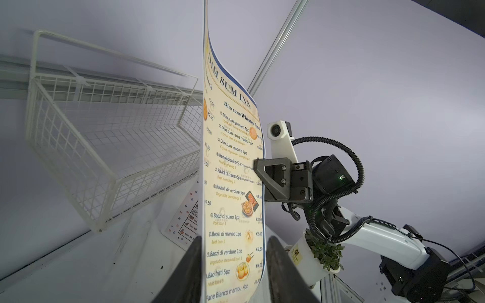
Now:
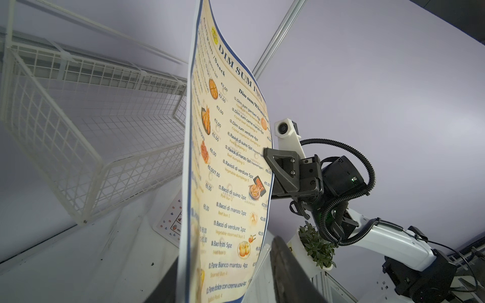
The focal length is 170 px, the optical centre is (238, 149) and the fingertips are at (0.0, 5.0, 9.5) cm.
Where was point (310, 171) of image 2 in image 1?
[300, 179]
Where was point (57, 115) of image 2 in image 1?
[75, 137]
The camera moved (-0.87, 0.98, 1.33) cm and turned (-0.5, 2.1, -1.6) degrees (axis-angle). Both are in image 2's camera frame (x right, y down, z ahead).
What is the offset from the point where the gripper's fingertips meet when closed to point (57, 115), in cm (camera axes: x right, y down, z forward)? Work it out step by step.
In image 1: (75, 137)
Lens distortion: small, but non-square pixels can throw off triangulation
Estimated depth ≈ 14.5 cm
Right of the camera ≈ -15.5 cm
Down from the camera ≈ -2.7 cm
Offset = (right, down, depth) − fingertips = (-15.5, -2.7, 14.5) − (0.0, 5.0, 9.5) = (-15.5, -7.7, 5.0) cm
Is that point where the fingertips would close? no
